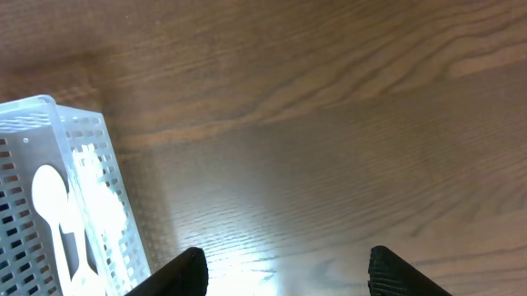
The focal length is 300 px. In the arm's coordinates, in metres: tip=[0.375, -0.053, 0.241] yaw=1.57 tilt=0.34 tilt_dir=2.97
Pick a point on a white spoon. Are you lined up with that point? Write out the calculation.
White spoon: pixel (47, 187)
Where the gripper would land: (270, 171)
Gap right in the picture ≈ -0.254 m
Gap up in the picture ≈ -0.018 m
Picture right, in the arm's axes = (cos(yaw), sin(yaw)) = (cos(1.57), sin(1.57)) = (0.001, 1.000)
Picture up, in the arm's axes = (-sin(yaw), cos(yaw)) = (-1.000, 0.001)
Move = gap right × picture right + gap up × picture up = -0.254 × (0.001, 1.000) + (-0.018) × (-1.000, 0.001) = (0.018, -0.254) m
Goal = tip + move = (0.375, -0.053) + (0.018, -0.254) = (0.393, -0.307) m
Length of the move = √(0.018² + (-0.254)²) = 0.255 m
Lined up (within 0.02 m)? 0.255 ≥ 0.02, so no
